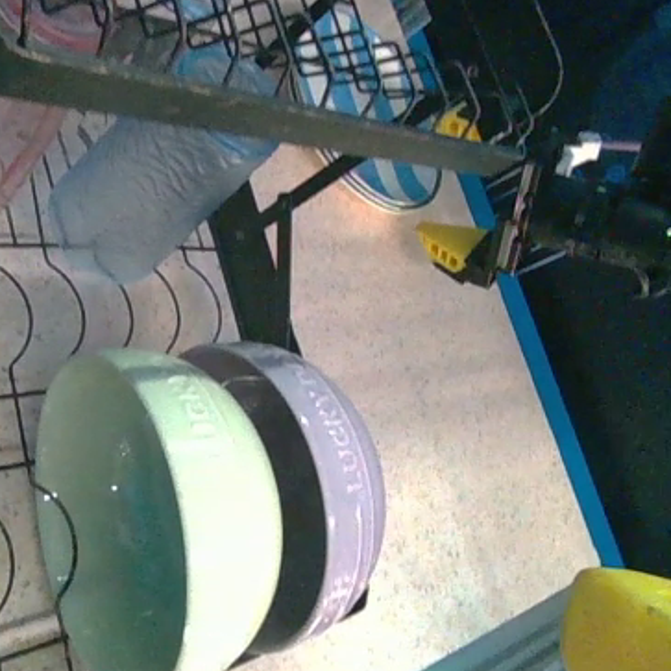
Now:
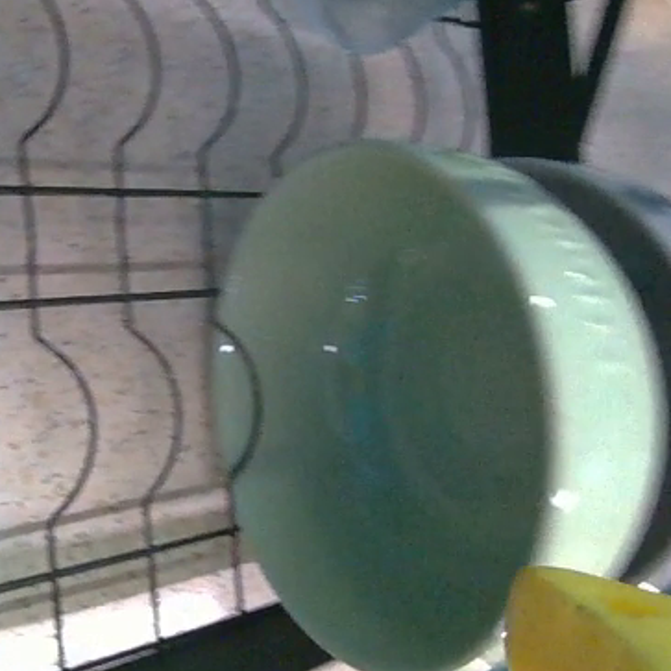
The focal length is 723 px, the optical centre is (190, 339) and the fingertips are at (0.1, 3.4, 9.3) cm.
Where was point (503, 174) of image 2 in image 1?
[157, 361]
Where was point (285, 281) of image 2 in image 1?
[73, 447]
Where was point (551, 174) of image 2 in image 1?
[210, 353]
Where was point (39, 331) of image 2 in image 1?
out of view
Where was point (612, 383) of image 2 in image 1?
[227, 495]
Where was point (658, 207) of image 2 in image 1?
[282, 364]
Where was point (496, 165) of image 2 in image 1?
[156, 355]
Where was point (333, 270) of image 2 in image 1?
[103, 436]
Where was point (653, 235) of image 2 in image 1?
[275, 386]
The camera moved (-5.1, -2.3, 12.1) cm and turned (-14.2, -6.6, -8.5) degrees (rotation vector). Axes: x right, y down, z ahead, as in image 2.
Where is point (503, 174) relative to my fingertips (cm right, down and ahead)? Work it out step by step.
In image 1: (157, 361)
Lens distortion: small
Corrected for the turn = (157, 361) rotated by (14.2, 6.6, 8.5) degrees = (251, 181)
Disparity in x = 251 - 503 = -252 px
Pixels from centre = 251 - 190 = 61 px
Depth = (focal length * move right - pixels from centre * move ahead) / disparity = (723 * (-5.1) - 61 * 12.1) / (-252) = (-3687.3 - 738.1) / (-252) = -4425.4 / (-252) = 17.6 cm
Right of the camera = (x - centre x) * depth / focal length = (503 - 190) * 17.6 / 723 = 7.6 cm
Down from the camera = (y - centre y) * depth / focal length = (174 - 339) * 17.6 / 723 = -4.0 cm
From the fingertips = (right, down, depth) - fingertips = (7.6, -4.0, 17.6) - (0.1, 3.4, 9.3) = (7.5, -7.4, 8.3) cm
Is that point where the fingertips would close? no
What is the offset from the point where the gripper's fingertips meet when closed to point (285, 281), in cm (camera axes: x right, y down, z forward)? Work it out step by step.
In image 1: (73, 447)
Lens distortion: small
Corrected for the turn = (73, 447) rotated by (14.2, 6.6, 8.5) degrees = (156, 255)
Disparity in x = 156 - 285 = -129 px
Pixels from centre = 156 - 190 = -34 px
Depth = (focal length * move right - pixels from centre * move ahead) / disparity = (723 * (-5.1) - (-34) * 12.1) / (-129) = (-3687.3 - (-411.4)) / (-129) = -3275.9 / (-129) = 25.4 cm
Right of the camera = (x - centre x) * depth / focal length = (285 - 190) * 25.4 / 723 = 3.3 cm
Down from the camera = (y - centre y) * depth / focal length = (281 - 339) * 25.4 / 723 = -2.0 cm
From the fingertips = (right, down, depth) - fingertips = (3.3, -2.0, 25.4) - (0.1, 3.4, 9.3) = (3.2, -5.4, 16.1) cm
Is that point where the fingertips would close? no
